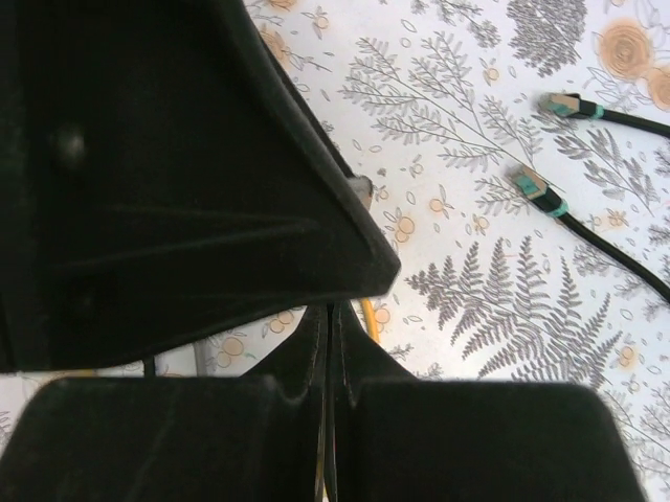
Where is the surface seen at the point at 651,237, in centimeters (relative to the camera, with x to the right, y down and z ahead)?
(22.2, -1.2, 28.6)

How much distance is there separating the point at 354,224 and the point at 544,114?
247 mm

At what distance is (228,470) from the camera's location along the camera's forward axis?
0.099ft

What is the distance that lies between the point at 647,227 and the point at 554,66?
13.0 centimetres

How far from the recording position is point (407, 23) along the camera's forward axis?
0.869ft

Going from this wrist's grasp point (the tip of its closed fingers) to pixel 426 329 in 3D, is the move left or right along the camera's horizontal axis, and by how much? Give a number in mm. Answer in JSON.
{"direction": "right", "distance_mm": 60}

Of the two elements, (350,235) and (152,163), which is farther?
(350,235)

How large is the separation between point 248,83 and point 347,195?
3.1 cm

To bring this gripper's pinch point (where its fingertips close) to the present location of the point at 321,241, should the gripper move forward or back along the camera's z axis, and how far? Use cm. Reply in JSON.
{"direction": "back", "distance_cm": 5.8}

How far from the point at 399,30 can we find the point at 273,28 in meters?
0.080

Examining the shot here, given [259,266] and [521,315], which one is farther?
[521,315]

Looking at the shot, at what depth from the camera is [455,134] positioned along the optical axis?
10.58 inches

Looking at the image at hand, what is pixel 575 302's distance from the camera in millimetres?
279

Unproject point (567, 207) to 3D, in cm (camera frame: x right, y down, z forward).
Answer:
(15.8, -3.3, 27.8)

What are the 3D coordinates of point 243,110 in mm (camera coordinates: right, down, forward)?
(-15, -23, 66)

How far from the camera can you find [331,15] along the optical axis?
25.9cm

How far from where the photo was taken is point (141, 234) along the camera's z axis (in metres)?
0.067

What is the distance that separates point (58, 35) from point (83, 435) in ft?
0.151

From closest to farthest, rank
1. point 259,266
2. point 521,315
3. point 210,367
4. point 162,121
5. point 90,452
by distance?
point 90,452 → point 162,121 → point 259,266 → point 210,367 → point 521,315

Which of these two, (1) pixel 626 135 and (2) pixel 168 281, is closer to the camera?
(2) pixel 168 281

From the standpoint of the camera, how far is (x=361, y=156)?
261 millimetres

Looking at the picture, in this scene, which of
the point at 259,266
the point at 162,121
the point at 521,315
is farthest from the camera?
the point at 521,315

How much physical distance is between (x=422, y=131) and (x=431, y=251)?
0.078m

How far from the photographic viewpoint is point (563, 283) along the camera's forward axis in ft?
0.912

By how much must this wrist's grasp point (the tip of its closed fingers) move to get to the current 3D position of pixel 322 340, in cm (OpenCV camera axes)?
(-0.2, 0.2, -4.8)

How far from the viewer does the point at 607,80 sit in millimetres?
282

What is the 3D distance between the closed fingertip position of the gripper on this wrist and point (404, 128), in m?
0.160
